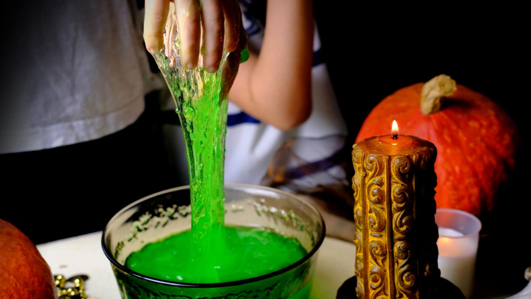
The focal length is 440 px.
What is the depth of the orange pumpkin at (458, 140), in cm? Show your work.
Endpoints: (372, 109), (493, 206)
Physical size ≈ 27.0 cm
Size in the image = √((493 − 372)² + (206 − 109)²) = 155 px
Distance from the camera = focal length × physical size / size in the image = 440 × 27.0 / 155 = 76.6 cm
